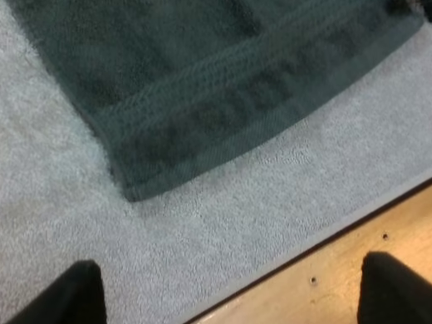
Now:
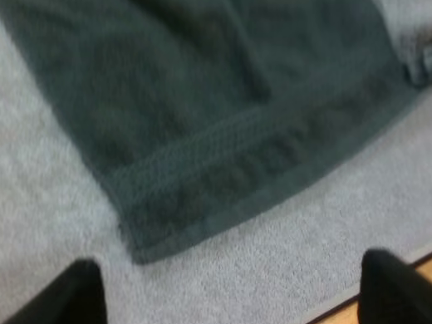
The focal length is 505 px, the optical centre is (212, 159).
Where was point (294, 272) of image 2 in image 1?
[292, 202]
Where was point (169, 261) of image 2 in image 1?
[167, 196]
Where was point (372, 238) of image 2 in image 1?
[370, 166]
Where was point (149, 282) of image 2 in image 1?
[149, 216]
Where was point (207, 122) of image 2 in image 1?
[198, 57]
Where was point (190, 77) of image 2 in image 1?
[178, 11]
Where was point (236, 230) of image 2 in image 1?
[232, 164]
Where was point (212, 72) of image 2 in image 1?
[200, 5]
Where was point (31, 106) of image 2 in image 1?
[18, 47]
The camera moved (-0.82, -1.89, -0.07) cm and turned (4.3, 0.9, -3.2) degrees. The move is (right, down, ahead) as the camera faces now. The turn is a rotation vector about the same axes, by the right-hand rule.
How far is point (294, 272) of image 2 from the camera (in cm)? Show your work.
Same point in image 1: (292, 202)
Lens distortion: small
Without the rotation = (292, 202) rotated by (-4.3, -0.9, 3.2) degrees = (281, 245)
Parallax in y = 245 − 272 = -27 px
Pixels from centre = 245 − 159 = 86 px
Depth = (focal length × move down − pixels from centre × move ahead) / parallax = (505 × (-1.89) − 86 × (-0.07)) / (-27) = (-954.45 − (-6.02)) / (-27) = -948.43 / (-27) = 35.1 cm
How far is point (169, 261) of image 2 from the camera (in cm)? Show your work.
Same point in image 1: (167, 196)
Lens distortion: small
Without the rotation = (167, 196) rotated by (-4.3, -0.9, 3.2) degrees = (156, 232)
Parallax in y = 232 − 261 = -29 px
Pixels from centre = 232 − 159 = 73 px
Depth = (focal length × move down − pixels from centre × move ahead) / parallax = (505 × (-1.89) − 73 × (-0.07)) / (-29) = (-954.45 − (-5.11)) / (-29) = -949.34 / (-29) = 32.7 cm
